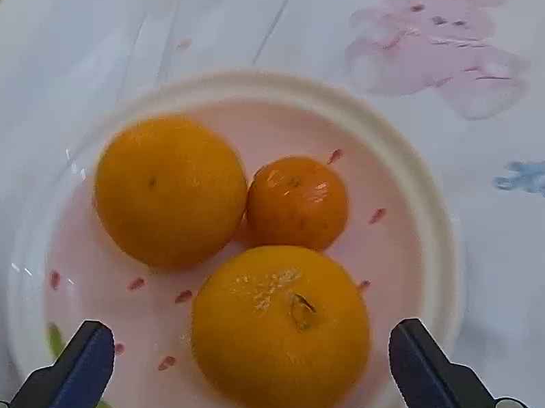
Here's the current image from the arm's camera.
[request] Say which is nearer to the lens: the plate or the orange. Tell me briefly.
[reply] The orange, I think.
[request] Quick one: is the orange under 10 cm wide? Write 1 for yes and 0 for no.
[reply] 1
